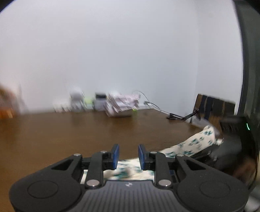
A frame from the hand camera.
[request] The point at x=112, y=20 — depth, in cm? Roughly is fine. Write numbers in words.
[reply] Seventy-four centimetres.
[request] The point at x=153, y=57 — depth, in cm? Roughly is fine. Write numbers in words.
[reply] One hundred centimetres.
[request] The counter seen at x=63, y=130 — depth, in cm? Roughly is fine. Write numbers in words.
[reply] Forty-one centimetres.
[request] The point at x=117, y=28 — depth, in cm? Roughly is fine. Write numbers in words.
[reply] Seventy-eight centimetres.
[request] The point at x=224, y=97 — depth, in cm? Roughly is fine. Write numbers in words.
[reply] One hundred eight centimetres.
